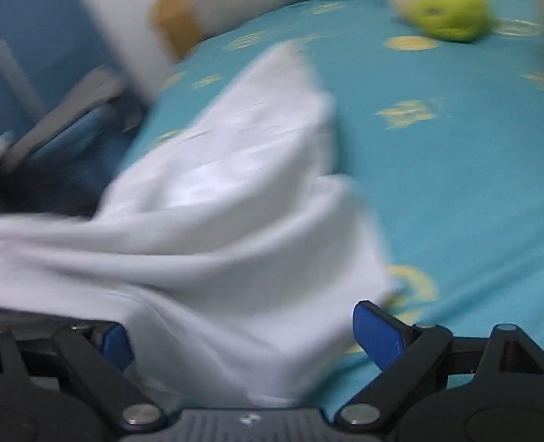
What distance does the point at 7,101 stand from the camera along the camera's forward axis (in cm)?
110.7

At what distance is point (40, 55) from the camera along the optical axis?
40.73 inches

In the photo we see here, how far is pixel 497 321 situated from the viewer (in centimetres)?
18.0

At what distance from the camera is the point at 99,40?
1061 millimetres

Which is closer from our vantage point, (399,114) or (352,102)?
(399,114)

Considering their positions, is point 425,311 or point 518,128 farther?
point 518,128

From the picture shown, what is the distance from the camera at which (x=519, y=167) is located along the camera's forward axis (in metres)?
0.258

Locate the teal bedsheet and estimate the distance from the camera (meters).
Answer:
[471, 147], 0.295 meters

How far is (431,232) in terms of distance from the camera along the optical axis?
251 mm

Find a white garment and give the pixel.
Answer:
(225, 207)

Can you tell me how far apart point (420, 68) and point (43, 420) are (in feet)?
1.660

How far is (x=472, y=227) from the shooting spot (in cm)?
23.7

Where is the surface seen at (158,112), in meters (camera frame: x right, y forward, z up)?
(-0.231, 0.716, 0.221)

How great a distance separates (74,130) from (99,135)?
0.071 m

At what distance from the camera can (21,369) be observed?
62 mm

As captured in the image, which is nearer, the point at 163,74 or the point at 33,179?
the point at 33,179

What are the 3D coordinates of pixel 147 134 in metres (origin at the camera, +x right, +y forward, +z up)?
(-0.229, 0.651, 0.161)

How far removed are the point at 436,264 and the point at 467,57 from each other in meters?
0.355

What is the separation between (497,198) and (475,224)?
1.30 inches
